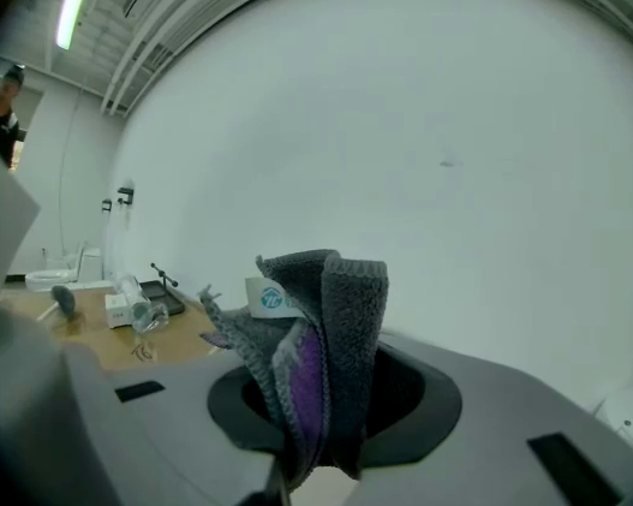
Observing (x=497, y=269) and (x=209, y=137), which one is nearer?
(x=497, y=269)

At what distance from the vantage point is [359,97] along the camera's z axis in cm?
32.5

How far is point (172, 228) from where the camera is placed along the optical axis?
1.912 feet

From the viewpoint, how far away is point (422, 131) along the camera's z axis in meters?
0.276

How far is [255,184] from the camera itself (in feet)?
1.415

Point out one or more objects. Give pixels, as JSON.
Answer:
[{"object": "cloth", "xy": [328, 325]}]

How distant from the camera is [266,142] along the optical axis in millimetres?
424

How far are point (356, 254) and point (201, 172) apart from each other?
0.567m

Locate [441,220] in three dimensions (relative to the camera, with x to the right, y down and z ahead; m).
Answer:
(0.217, -0.056, 0.268)

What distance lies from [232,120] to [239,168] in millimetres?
208

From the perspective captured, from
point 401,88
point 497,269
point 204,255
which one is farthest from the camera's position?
point 204,255

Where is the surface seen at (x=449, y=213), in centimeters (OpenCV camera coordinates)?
(23.2, -6.9, 26.1)

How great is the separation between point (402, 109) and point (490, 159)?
0.673 ft

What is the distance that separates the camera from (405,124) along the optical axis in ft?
0.946

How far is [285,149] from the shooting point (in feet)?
1.308

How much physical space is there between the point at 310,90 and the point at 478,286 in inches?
23.27

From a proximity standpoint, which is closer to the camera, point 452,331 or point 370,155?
point 452,331

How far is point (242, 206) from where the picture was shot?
446mm
